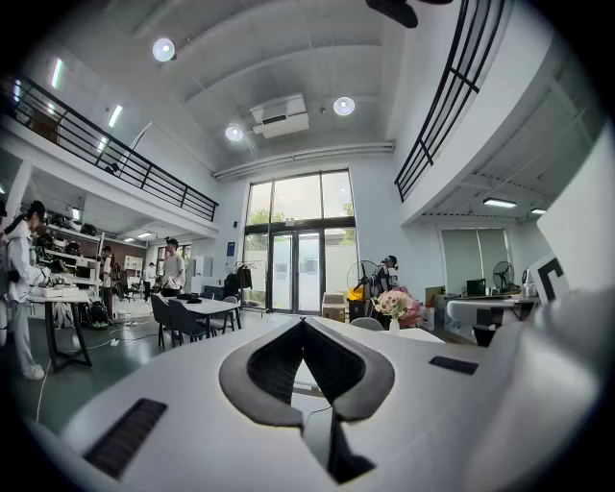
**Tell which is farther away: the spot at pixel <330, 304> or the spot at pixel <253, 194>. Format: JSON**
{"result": "spot at pixel <253, 194>"}

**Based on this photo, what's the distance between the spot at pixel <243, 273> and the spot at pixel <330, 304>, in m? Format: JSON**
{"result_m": 2.50}

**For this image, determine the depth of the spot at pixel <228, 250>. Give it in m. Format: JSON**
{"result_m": 4.30}

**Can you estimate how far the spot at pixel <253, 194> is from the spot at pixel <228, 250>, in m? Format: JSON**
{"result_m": 2.17}

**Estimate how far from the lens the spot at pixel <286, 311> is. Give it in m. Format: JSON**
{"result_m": 3.89}

